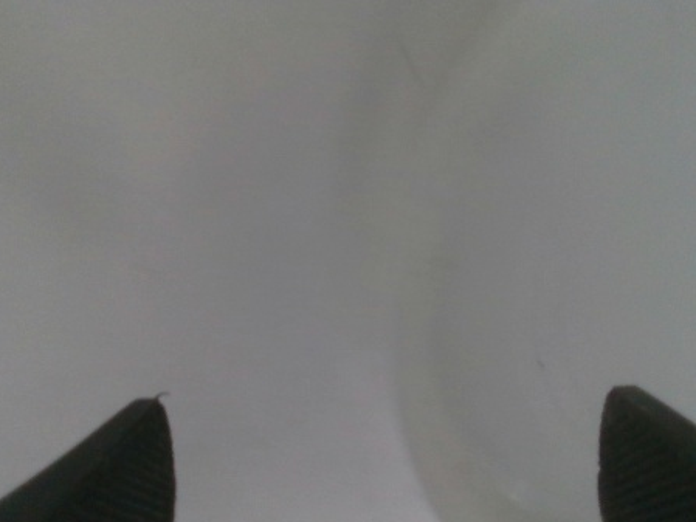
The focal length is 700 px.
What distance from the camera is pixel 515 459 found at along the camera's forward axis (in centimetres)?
17.3

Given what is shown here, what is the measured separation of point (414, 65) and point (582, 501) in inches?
4.62

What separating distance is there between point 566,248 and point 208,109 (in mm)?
85

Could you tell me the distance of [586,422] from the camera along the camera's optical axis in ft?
0.573

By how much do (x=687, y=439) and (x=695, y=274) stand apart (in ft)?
0.284

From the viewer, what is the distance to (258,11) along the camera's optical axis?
0.141 m

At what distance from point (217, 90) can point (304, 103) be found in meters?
0.018

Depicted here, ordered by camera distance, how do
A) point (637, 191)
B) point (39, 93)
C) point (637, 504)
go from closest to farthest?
point (637, 504) → point (39, 93) → point (637, 191)

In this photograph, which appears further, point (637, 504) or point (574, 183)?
point (574, 183)

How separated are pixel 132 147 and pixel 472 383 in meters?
0.092

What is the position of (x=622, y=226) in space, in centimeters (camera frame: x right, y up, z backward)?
(6.4, 0.8, -16.1)

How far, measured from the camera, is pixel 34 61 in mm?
137

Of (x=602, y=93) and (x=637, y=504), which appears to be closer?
(x=637, y=504)

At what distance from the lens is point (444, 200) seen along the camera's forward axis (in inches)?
5.96

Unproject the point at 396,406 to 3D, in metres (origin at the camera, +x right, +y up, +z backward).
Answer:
(0.011, -0.035, -0.165)

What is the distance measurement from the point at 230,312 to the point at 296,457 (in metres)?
0.040

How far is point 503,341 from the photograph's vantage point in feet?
0.539

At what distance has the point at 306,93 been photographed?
0.147 m

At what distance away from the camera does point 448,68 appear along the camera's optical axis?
0.145 metres

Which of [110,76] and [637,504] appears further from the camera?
[110,76]

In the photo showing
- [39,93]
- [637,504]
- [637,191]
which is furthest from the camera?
[637,191]

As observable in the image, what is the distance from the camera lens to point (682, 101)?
155 mm

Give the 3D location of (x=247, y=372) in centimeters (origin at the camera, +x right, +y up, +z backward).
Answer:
(-2.3, -2.6, -16.2)
